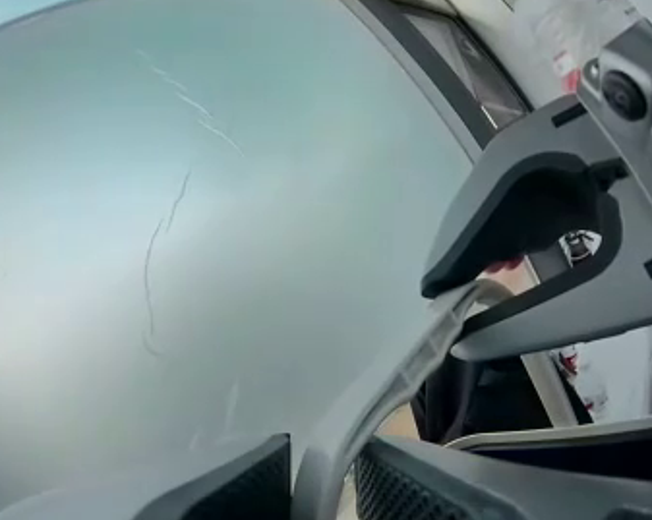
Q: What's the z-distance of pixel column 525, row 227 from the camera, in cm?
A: 13.6 centimetres
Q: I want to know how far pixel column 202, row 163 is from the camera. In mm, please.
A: 514 millimetres
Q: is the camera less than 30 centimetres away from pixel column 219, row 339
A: no
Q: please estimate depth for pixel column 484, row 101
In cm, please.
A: 162.8 centimetres
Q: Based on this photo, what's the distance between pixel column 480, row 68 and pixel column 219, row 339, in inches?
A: 81.8 inches
